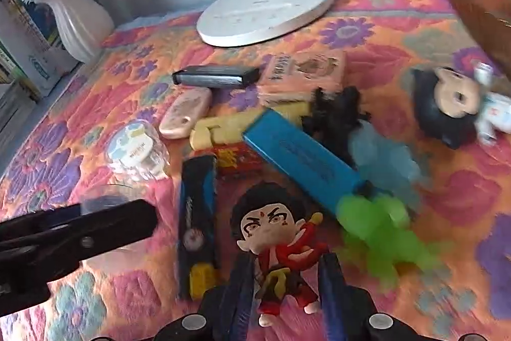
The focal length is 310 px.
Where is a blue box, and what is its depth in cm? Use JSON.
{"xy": [304, 162], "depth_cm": 15.4}
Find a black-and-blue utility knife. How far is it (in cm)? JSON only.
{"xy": [197, 223], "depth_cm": 15.5}
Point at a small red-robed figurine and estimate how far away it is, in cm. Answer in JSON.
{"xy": [279, 243], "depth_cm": 12.7}
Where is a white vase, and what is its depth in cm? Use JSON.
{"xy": [76, 15], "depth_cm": 36.3}
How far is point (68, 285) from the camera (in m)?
0.17
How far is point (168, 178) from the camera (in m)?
0.20
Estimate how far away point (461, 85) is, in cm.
13.4
